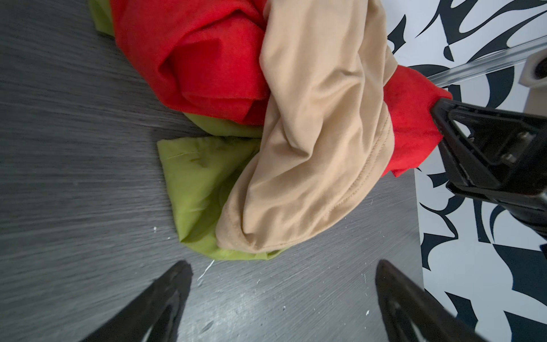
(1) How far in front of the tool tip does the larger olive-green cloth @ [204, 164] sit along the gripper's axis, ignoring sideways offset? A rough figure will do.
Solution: The larger olive-green cloth @ [204, 164]: 7 centimetres.
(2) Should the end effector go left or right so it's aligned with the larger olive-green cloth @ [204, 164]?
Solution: Left.
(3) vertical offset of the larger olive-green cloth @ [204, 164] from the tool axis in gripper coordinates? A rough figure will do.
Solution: Move 2 centimetres up.
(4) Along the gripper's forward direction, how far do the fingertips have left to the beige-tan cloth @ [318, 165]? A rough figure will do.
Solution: I'd say 5 centimetres.
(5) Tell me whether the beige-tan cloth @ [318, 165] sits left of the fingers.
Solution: no
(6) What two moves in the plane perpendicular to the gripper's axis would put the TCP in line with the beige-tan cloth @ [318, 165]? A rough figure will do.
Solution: It's 3 centimetres right and 3 centimetres up.
